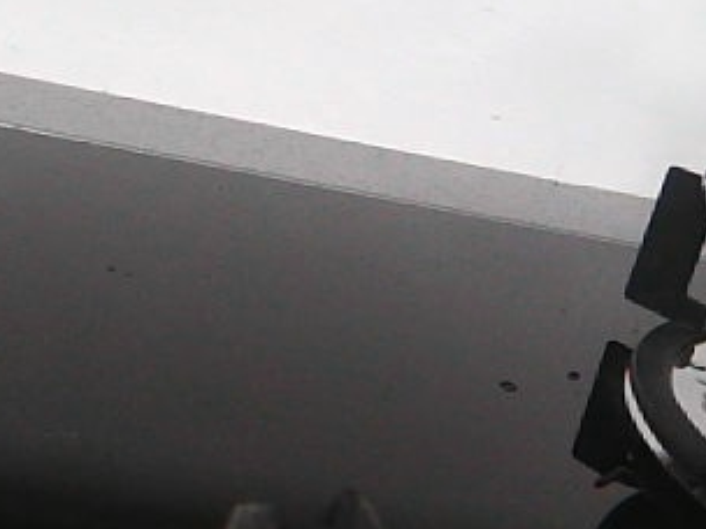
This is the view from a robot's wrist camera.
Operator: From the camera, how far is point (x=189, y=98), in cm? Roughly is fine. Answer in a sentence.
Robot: Point (x=189, y=98) lies at roughly 56 centimetres from the camera.
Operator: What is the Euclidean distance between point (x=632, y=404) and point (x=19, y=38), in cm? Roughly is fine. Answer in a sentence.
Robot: As the crow flies, point (x=632, y=404) to point (x=19, y=38) is 35 centimetres.
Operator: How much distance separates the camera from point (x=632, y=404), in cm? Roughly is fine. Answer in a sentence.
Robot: The depth of point (x=632, y=404) is 34 centimetres.
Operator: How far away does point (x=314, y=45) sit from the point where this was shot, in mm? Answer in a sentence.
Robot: Relative to the camera, point (x=314, y=45) sits at a depth of 549 millimetres.
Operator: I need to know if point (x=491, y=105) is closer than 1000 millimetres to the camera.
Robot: Yes.
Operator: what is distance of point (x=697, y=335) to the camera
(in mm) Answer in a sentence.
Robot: The distance from the camera to point (x=697, y=335) is 386 millimetres.
